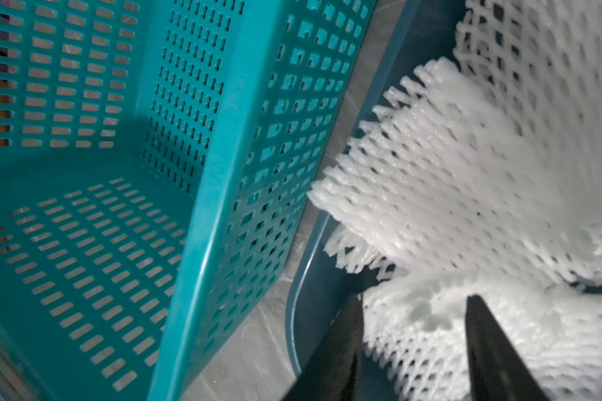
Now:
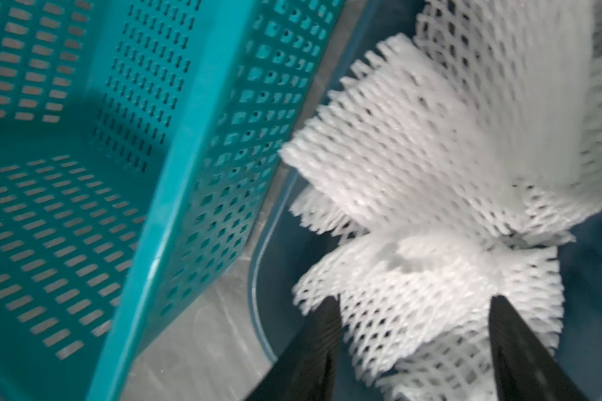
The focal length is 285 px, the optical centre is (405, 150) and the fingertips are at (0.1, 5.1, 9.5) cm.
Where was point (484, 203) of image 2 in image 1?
[543, 247]
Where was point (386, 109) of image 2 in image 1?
[425, 144]
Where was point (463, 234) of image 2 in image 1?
[518, 279]
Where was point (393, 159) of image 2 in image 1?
[434, 196]
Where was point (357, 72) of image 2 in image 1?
[392, 100]
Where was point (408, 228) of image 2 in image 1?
[451, 275]
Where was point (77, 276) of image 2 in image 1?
[131, 302]
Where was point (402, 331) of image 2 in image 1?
[446, 376]
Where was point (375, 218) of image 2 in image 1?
[415, 261]
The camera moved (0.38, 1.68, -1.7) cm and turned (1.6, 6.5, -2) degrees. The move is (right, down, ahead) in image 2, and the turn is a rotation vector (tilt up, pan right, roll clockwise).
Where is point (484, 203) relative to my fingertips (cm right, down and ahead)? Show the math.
In image 1: (543, 247)
Lens distortion: small
With the camera's turn undone = (543, 247) rotated by (-1.6, -6.5, 2) degrees = (503, 255)
Shift in y = 255 − 203 = 52 px
Pixels from centre = 255 − 150 = 105 px
Depth = (focal length × move down − pixels from centre × move ahead) ÷ shift = (285 × 1.68 − 105 × (-1.7)) ÷ 52 = (478.8 − (-178.5)) ÷ 52 = 657.3 ÷ 52 = 12.6 cm
Right of the camera = (x − centre x) × depth ÷ focal length = (484 − 405) × 12.6 ÷ 285 = 3.5 cm
Down from the camera = (y − centre y) × depth ÷ focal length = (203 − 150) × 12.6 ÷ 285 = 2.3 cm
Offset = (right, down, depth) − fingertips = (3.5, 2.3, 12.6) − (0.1, 5.1, 9.5) = (3.4, -2.8, 3.1) cm
Is that point where the fingertips would close? no
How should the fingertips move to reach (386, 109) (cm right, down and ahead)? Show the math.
In image 1: (425, 144)
Lens distortion: small
With the camera's turn undone = (425, 144) rotated by (-1.6, -6.5, 2) degrees = (393, 152)
Shift in y = 152 − 109 = 43 px
Pixels from centre = 152 − 150 = 2 px
Depth = (focal length × move down − pixels from centre × move ahead) ÷ shift = (285 × 1.68 − 2 × (-1.7)) ÷ 43 = (478.8 − (-3.4)) ÷ 43 = 482.2 ÷ 43 = 11.2 cm
Right of the camera = (x − centre x) × depth ÷ focal length = (386 − 405) × 11.2 ÷ 285 = -0.7 cm
Down from the camera = (y − centre y) × depth ÷ focal length = (109 − 150) × 11.2 ÷ 285 = -1.6 cm
Offset = (right, down, depth) − fingertips = (-0.7, -1.6, 11.2) − (0.1, 5.1, 9.5) = (-0.8, -6.7, 1.7) cm
Is that point where the fingertips would close? no
